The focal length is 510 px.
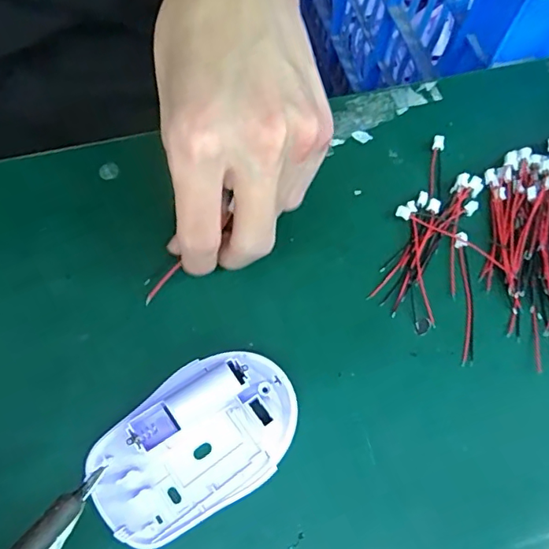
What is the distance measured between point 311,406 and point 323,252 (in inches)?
3.12

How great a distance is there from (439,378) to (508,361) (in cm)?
3.7

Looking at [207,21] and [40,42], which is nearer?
[207,21]

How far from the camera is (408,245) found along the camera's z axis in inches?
10.57

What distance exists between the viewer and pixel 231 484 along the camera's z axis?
0.727 feet

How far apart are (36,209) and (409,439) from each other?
227mm

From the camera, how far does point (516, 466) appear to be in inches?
9.03

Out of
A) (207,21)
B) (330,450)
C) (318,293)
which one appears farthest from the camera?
(318,293)

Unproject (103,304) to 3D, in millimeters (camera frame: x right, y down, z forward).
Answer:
(-87, 16, 258)

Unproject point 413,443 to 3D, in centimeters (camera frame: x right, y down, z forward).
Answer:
(6.5, 7.9, 23.2)

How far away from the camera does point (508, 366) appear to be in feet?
0.81

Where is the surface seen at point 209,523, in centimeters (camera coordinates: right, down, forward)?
(-2.9, 11.1, 21.9)

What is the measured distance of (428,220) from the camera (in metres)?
0.27

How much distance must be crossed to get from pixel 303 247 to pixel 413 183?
75 mm

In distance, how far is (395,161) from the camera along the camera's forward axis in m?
0.29

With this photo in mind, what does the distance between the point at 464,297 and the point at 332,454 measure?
0.10 meters

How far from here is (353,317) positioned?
0.835 ft

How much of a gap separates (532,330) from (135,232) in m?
0.21

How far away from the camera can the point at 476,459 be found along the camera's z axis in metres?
0.23

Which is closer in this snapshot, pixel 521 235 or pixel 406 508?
pixel 406 508

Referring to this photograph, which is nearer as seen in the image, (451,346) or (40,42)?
(451,346)

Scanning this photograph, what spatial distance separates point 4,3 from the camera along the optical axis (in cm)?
29.4

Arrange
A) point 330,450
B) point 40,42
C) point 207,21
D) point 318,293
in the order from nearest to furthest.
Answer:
point 207,21 → point 330,450 → point 318,293 → point 40,42
